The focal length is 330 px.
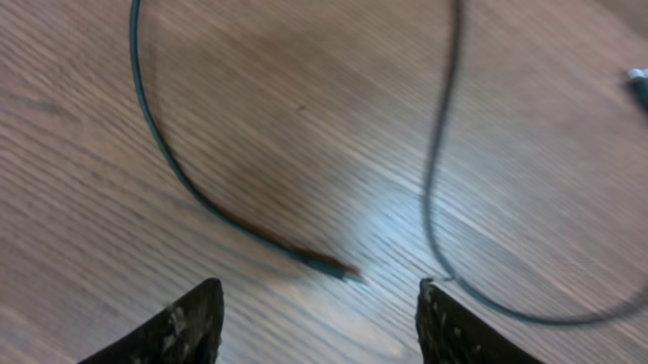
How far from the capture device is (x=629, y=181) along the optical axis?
0.22 m

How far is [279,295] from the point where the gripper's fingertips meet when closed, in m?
0.12

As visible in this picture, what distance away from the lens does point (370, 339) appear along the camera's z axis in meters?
0.21

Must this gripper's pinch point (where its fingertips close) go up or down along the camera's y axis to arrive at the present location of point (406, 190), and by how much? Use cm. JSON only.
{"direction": "up", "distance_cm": 2.9}

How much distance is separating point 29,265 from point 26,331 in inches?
1.63

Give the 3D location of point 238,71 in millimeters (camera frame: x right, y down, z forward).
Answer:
(-55, -70, 206)

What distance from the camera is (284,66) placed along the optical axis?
207 mm

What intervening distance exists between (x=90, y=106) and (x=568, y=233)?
0.32 meters

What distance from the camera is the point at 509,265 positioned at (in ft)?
0.70

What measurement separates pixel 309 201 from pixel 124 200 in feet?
0.38

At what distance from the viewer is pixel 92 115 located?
20.3cm

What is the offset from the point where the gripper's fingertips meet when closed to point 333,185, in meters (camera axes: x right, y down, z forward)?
(0.006, -0.032, 0.114)

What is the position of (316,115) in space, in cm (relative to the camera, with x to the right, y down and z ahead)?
(-0.6, -4.2, 20.8)

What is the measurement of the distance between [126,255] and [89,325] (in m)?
0.05

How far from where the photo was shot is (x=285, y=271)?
20.9 centimetres

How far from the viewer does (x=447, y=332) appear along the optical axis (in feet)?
0.24

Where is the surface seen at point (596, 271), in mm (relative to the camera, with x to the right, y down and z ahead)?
(181, 59, 217)

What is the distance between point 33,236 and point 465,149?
0.28 m

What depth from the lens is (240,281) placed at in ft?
0.68

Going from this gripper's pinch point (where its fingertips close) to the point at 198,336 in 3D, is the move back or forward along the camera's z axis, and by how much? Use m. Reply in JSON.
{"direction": "back", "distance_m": 0.018}

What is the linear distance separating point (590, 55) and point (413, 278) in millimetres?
188

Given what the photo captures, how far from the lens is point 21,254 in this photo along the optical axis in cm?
20.3
